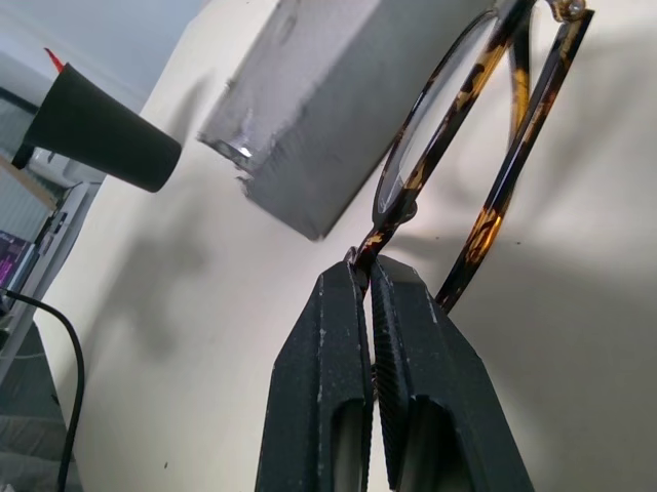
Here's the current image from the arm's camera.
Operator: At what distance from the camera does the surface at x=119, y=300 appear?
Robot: Close to 339 mm.
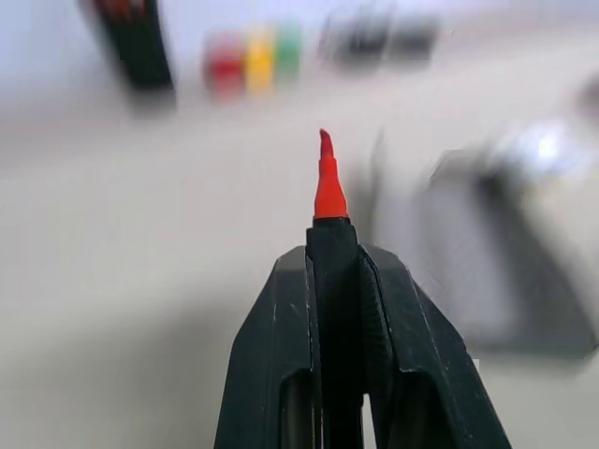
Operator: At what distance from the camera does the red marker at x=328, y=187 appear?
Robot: Close to 103 mm.
